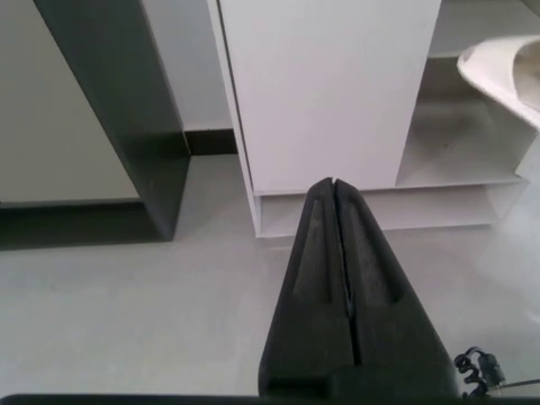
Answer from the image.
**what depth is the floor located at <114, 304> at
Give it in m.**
It's 0.729 meters away.

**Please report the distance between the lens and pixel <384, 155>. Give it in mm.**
Roughly 611 millimeters from the viewpoint.

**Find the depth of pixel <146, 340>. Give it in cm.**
Pixel <146, 340> sits about 68.1 centimeters away.

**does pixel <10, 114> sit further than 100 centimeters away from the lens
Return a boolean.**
false

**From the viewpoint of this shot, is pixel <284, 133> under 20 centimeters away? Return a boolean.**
false

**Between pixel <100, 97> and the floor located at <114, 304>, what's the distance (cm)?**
About 39.0 centimeters.

